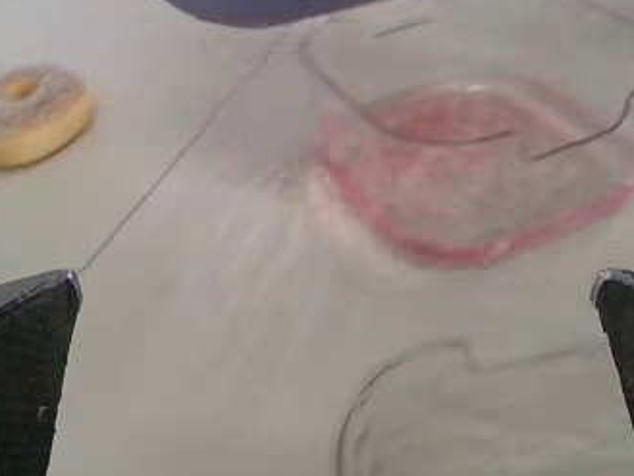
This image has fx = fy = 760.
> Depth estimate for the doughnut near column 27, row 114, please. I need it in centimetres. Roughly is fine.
45 cm
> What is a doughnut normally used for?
It is normally eaten as a sweet snack.
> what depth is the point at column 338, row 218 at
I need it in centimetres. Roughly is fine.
39 cm
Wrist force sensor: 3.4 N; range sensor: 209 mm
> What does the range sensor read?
The range sensor reads 209 mm.
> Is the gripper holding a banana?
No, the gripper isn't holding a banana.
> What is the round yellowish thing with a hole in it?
It is a doughnut.
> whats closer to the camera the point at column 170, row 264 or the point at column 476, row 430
the point at column 476, row 430
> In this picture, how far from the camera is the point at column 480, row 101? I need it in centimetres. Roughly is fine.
45 cm
